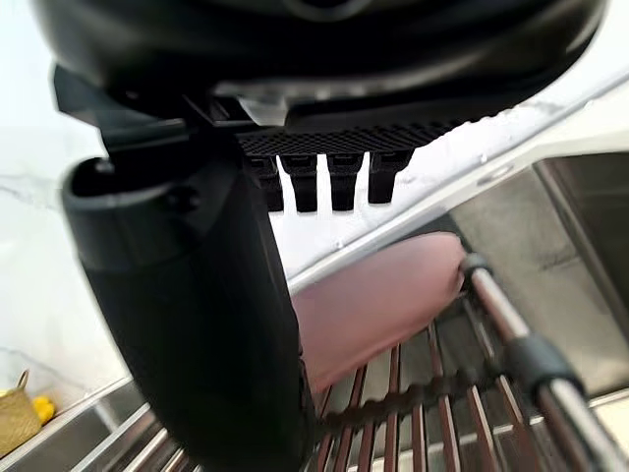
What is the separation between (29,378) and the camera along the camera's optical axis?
0.681 metres

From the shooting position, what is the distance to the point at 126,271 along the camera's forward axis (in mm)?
43

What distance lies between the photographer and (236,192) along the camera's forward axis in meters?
0.056

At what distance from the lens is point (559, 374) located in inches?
2.80

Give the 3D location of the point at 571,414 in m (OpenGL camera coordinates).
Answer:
(0.053, -0.036, -0.061)

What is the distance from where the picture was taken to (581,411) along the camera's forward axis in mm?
62

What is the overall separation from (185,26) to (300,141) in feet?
0.119

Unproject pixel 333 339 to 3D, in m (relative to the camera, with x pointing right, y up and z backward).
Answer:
(0.009, -0.059, -0.178)

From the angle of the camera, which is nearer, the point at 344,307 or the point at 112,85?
the point at 112,85

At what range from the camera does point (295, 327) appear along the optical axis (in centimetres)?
7.9

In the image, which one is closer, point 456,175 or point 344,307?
point 344,307

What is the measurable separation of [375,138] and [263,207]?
0.032m

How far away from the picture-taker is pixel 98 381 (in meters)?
0.617

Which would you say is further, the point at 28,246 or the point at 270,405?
the point at 28,246

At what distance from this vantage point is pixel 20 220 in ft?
1.873

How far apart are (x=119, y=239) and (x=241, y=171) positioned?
0.086 feet

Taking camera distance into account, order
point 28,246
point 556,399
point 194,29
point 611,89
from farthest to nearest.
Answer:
1. point 28,246
2. point 611,89
3. point 556,399
4. point 194,29

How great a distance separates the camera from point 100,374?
2.004 feet

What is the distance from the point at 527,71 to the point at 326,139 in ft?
0.130

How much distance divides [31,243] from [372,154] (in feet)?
2.434

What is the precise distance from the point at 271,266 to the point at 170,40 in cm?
4.3

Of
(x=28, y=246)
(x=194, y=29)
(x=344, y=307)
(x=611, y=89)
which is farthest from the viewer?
(x=28, y=246)

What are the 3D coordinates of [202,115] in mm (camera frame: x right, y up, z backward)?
(-22, 23, -56)
